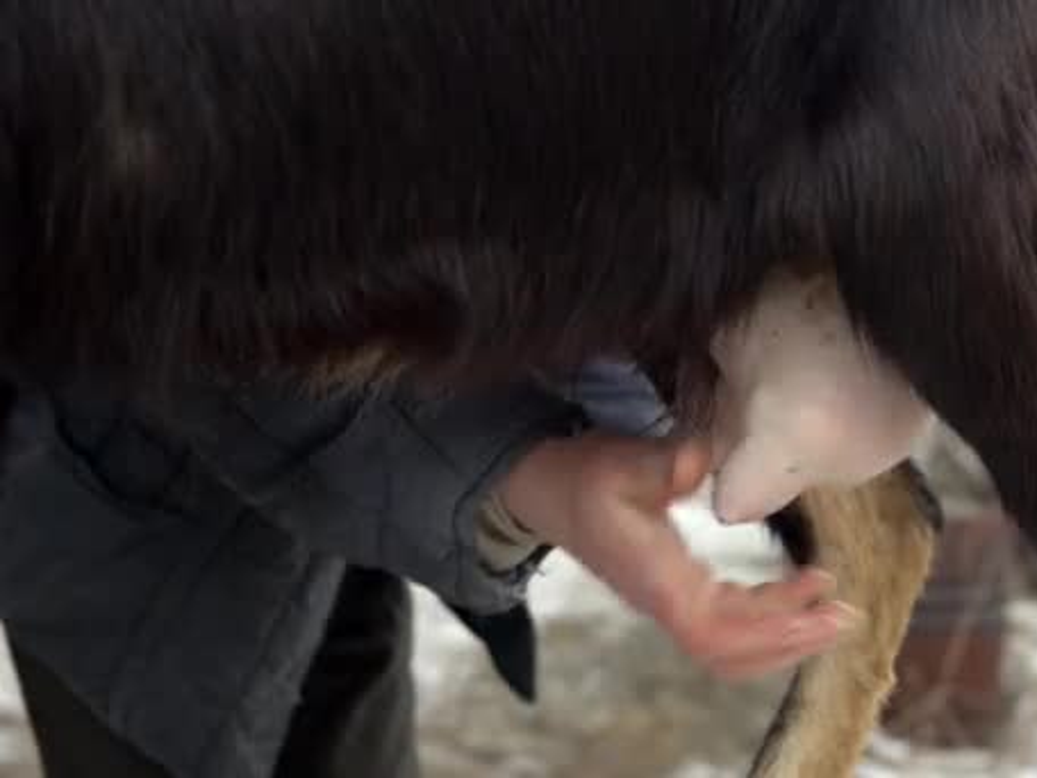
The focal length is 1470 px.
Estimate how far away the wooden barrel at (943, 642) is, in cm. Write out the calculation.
Opposite edges: (999, 511), (937, 746)
Actual size: about 37.6 cm
Apparent size = sqrt((999 - 937)^2 + (746 - 511)^2) = 243 px
Depth = focal length * actual size / apparent size = 1470 * 37.6 / 243 = 227.5 cm
